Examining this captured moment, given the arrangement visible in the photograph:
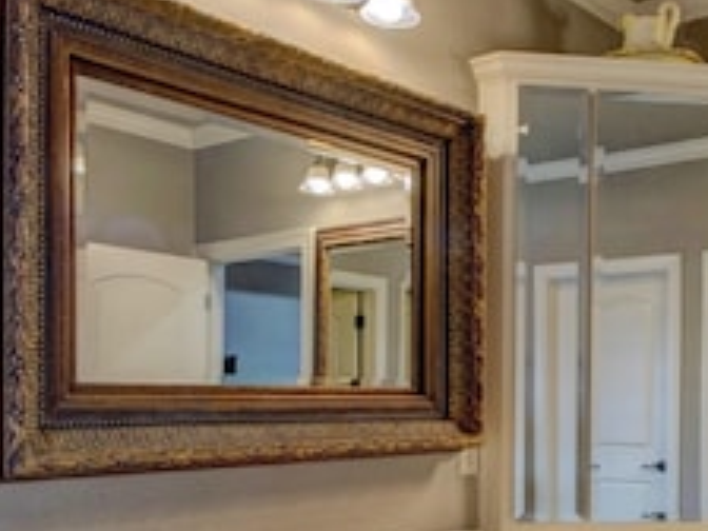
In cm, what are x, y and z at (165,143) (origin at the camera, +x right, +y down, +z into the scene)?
(-37, -24, 222)

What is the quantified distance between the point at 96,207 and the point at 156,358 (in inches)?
12.5

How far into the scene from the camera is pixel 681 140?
296 cm

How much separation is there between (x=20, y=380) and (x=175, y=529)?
47cm

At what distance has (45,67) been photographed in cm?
204

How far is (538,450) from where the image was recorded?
111 inches

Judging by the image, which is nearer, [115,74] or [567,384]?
[115,74]

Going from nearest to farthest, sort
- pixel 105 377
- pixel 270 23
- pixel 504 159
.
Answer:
pixel 105 377 < pixel 270 23 < pixel 504 159

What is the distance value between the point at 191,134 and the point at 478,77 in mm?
1014

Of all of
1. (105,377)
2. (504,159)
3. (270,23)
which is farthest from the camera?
(504,159)

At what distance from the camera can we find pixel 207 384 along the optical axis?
2.22 meters

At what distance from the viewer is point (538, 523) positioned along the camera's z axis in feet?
9.12

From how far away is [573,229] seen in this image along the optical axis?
2904mm

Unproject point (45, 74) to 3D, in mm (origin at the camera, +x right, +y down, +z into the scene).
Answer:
(-541, -335, 2042)

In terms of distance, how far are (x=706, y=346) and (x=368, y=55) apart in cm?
126

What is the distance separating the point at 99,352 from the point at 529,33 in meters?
1.76

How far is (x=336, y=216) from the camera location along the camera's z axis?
252cm

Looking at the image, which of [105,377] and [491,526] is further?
[491,526]

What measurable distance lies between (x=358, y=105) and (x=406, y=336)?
59cm

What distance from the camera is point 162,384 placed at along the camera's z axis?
7.04 feet

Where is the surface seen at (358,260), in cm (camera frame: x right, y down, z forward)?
(2, -1, 257)

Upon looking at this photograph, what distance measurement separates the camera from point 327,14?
256 centimetres
